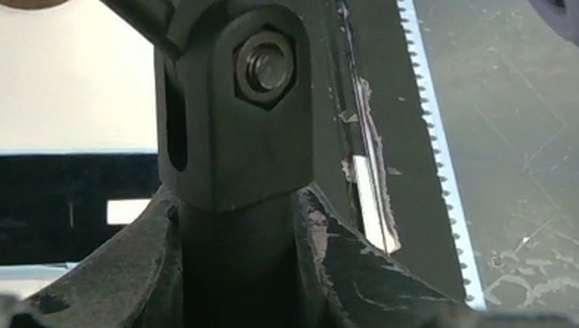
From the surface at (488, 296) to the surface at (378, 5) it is 24.4 cm.
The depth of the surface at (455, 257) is 46.2 cm.
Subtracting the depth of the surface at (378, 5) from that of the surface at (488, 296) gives -7.5 cm.
